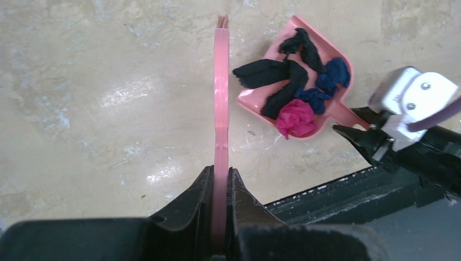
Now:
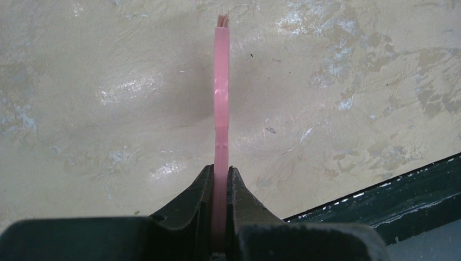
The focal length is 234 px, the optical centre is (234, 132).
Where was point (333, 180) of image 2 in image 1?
[301, 174]
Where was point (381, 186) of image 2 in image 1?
[340, 180]
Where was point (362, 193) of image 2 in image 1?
[325, 185]
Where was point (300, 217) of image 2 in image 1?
[275, 204]
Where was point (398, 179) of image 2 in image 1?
[354, 175]
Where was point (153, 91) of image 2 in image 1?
[161, 100]
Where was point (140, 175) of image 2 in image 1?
[148, 166]
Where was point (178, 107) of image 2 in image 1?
[179, 113]
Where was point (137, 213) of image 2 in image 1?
[143, 196]
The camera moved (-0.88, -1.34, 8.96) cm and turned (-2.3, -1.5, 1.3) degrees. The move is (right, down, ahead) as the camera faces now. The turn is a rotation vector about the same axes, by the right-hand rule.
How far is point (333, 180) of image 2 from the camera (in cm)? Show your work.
In image 1: (301, 174)
Lens distortion: small
With the camera's turn undone = (301, 174) rotated by (2.3, 1.5, -1.3) degrees = (308, 163)
Shift in x = 308 - 333 = -25 px
Pixels from centre = 308 - 234 = 74 px
Depth = (focal length * move right - pixels from centre * move ahead) / shift = (234 * (-0.88) - 74 * 8.96) / (-25) = (-205.92 - 663.04) / (-25) = -868.96 / (-25) = 34.8 cm
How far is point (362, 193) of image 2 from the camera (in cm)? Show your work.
In image 1: (325, 185)
Lens distortion: small
With the camera's turn undone = (325, 185) rotated by (2.3, 1.5, -1.3) degrees = (332, 174)
Shift in x = 332 - 362 = -30 px
Pixels from centre = 332 - 234 = 98 px
Depth = (focal length * move right - pixels from centre * move ahead) / shift = (234 * (-0.88) - 98 * 8.96) / (-30) = (-205.92 - 878.08) / (-30) = -1084 / (-30) = 36.1 cm
